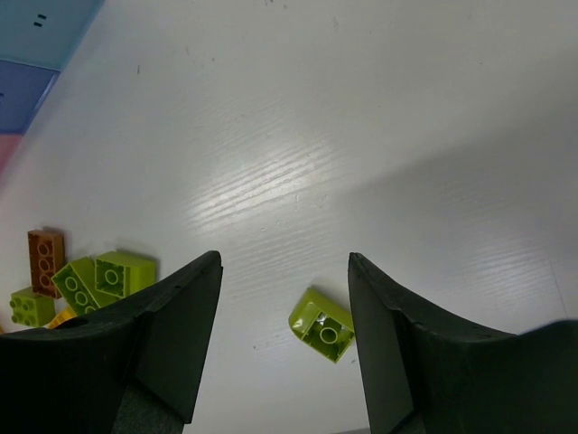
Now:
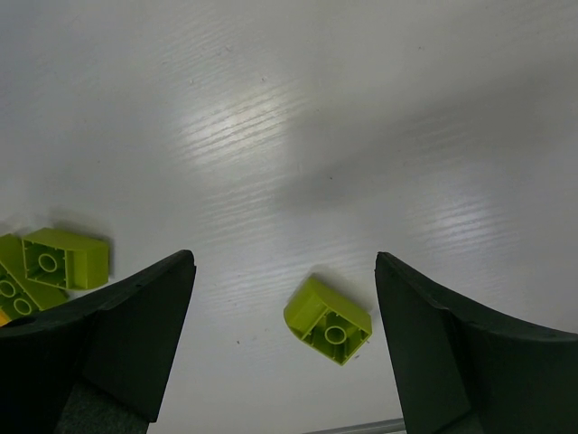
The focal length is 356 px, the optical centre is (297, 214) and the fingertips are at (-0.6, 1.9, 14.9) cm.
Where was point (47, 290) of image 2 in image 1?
[109, 299]
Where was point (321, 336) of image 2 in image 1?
[317, 336]
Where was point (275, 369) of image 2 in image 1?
[284, 371]
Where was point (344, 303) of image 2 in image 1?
[336, 307]
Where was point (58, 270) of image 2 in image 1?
[118, 283]
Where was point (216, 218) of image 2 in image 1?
[237, 239]
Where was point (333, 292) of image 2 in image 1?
[327, 298]
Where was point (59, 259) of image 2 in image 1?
[119, 274]
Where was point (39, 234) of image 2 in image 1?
[106, 255]
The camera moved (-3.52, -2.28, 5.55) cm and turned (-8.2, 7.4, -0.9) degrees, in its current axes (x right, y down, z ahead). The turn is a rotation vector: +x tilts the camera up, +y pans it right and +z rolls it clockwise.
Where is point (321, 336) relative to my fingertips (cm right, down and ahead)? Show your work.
Match in image 1: (317, 336)
Lens distortion: small
Without the rotation = (317, 336) rotated by (8.2, -7.4, 0.9) degrees = (270, 281)
Disparity in y = 281 - 336 = -55 px
Pixels from centre = 281 - 214 = 67 px
Depth = (focal length · move down - pixels from centre · move ahead) / disparity = (356 · (-2.28) - 67 · 5.55) / (-55) = (-811.68 - 371.85) / (-55) = -1183.53 / (-55) = 21.5 cm
Right of the camera = (x - centre x) · depth / focal length = (321 - 297) · 21.5 / 356 = 1.4 cm
Down from the camera = (y - centre y) · depth / focal length = (336 - 214) · 21.5 / 356 = 7.4 cm
Offset = (right, down, depth) - fingertips = (1.4, 7.4, 21.5) - (-0.6, 1.9, 14.9) = (2.0, 5.5, 6.6) cm
Is that point where the fingertips would close? no
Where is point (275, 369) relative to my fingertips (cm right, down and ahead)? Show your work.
Match in image 1: (284, 371)
Lens distortion: small
Without the rotation = (284, 371) rotated by (8.2, -7.4, 0.9) degrees = (237, 314)
Disparity in y = 314 - 369 = -55 px
Pixels from centre = 314 - 214 = 100 px
Depth = (focal length · move down - pixels from centre · move ahead) / disparity = (356 · (-2.28) - 100 · 5.55) / (-55) = (-811.68 - 555) / (-55) = -1366.68 / (-55) = 24.8 cm
Right of the camera = (x - centre x) · depth / focal length = (275 - 297) · 24.8 / 356 = -1.5 cm
Down from the camera = (y - centre y) · depth / focal length = (369 - 214) · 24.8 / 356 = 10.8 cm
Offset = (right, down, depth) - fingertips = (-1.5, 10.8, 24.8) - (-0.6, 1.9, 14.9) = (-0.9, 8.9, 9.9) cm
Is that point where the fingertips would close? no
